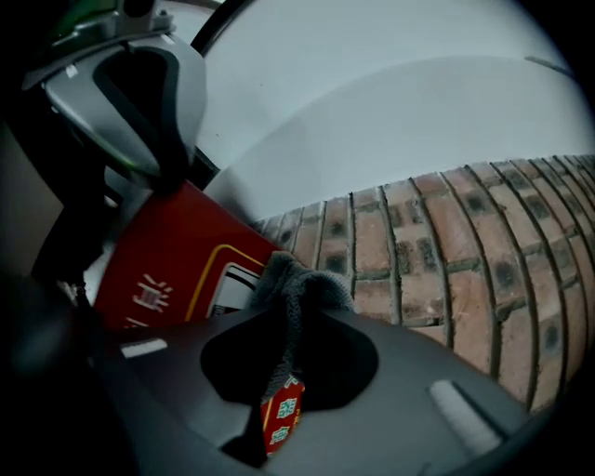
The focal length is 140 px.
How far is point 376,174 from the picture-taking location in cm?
23.6

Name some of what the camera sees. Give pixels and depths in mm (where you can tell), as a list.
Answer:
- small red tag [281, 412]
- grey cloth [302, 284]: 104 mm

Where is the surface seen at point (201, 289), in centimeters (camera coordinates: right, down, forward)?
(-5.1, 3.0, 6.5)

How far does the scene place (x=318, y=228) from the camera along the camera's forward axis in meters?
0.28

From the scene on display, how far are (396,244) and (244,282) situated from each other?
19.7cm

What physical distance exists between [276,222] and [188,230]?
0.33 metres

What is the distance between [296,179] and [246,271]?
0.26 metres

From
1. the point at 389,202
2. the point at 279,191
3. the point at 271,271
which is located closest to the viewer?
the point at 271,271

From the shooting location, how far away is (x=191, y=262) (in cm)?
6.4

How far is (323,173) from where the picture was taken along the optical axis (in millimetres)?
271

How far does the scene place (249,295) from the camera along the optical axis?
0.09 m

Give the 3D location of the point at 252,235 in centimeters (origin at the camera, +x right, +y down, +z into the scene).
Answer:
(-3.1, 0.1, 10.0)

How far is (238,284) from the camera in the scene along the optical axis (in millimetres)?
84

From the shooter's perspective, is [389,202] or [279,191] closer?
[389,202]

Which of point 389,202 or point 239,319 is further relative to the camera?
point 389,202

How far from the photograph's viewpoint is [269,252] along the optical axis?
0.403 ft

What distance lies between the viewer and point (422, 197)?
0.18 metres

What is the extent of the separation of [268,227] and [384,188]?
30.6 centimetres
